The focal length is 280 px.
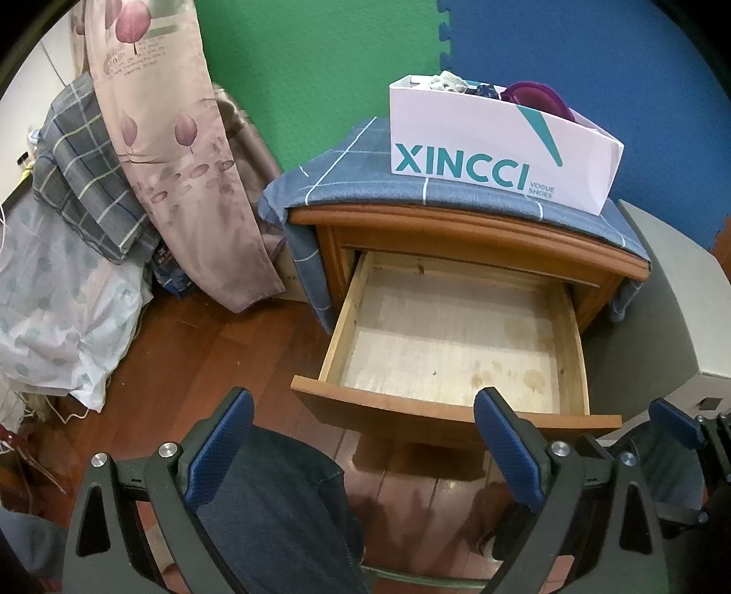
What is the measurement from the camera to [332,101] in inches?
21.55

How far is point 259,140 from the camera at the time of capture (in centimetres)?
64.2

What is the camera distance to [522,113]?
0.690ft

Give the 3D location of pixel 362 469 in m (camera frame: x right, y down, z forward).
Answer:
(-0.003, 0.347, 0.547)

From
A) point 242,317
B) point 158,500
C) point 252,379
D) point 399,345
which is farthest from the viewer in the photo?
point 242,317

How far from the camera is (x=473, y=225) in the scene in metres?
0.270

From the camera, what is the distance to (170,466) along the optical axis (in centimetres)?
5.8

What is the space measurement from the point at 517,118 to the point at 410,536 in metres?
0.721

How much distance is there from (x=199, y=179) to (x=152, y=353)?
60.7 centimetres

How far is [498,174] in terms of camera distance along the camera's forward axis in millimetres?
283

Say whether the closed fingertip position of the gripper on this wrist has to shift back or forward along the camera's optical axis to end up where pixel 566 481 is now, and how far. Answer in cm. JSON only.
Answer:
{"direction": "back", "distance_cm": 8.0}

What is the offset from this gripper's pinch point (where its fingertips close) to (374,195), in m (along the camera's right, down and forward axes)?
(0.011, -0.154, 0.146)

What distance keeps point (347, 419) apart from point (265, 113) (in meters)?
0.767

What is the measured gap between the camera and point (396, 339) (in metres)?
0.442

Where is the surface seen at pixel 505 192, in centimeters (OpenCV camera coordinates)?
(17.4, -14.5, 29.4)

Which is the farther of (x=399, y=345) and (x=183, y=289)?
(x=183, y=289)

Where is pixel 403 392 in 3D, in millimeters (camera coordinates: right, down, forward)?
(57, 118, 390)

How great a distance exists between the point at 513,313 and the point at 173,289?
1.079 metres

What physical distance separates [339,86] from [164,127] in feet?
1.402

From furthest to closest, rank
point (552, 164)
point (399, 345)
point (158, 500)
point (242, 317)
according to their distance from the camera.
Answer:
point (242, 317) → point (399, 345) → point (552, 164) → point (158, 500)

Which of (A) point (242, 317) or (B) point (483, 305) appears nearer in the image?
(B) point (483, 305)

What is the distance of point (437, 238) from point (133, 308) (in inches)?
39.42

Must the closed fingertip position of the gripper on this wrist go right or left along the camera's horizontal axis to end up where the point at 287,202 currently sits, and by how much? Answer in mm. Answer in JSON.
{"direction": "left", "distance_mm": 89}

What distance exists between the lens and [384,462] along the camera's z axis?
0.553 m

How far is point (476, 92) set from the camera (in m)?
0.272

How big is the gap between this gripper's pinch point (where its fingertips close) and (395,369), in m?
0.290

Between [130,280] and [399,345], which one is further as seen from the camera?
[130,280]
